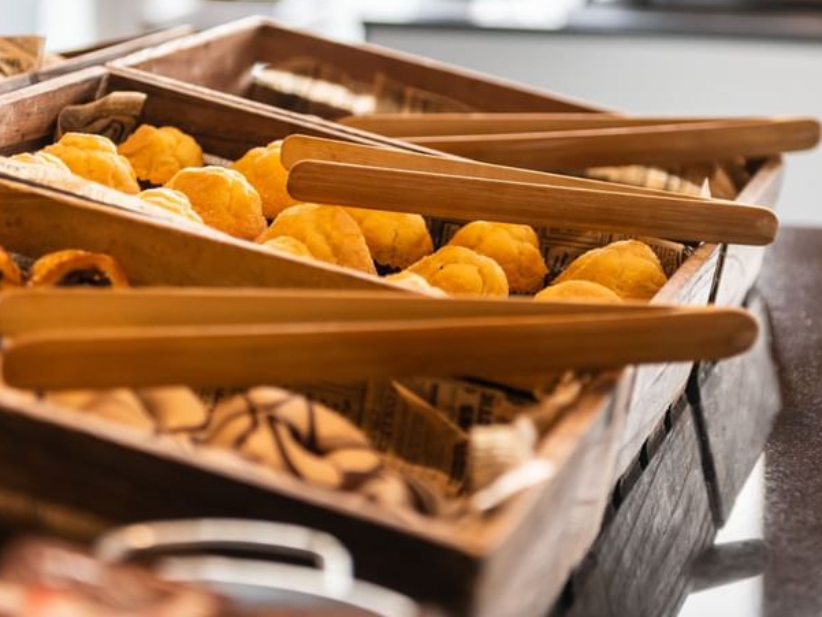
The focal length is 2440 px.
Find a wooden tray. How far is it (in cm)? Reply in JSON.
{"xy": [272, 123], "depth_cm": 120.7}
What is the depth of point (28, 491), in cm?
84.7
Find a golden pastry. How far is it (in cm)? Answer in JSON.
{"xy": [324, 234], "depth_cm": 108.5}
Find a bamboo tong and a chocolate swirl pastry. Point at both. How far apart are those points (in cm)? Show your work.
Bamboo tong: pixel (335, 338), depth ~ 90.3 cm
Chocolate swirl pastry: pixel (307, 443), depth ~ 89.0 cm
Difference in the image plane ~ 3.9 cm
Depth difference = 90.3 - 89.0 = 1.3 cm
Total distance = sqrt(difference in the image plane**2 + depth difference**2) = sqrt(3.9**2 + 1.3**2) = 4.1 cm
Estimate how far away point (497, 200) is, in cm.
107.8
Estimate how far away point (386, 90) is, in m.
1.381
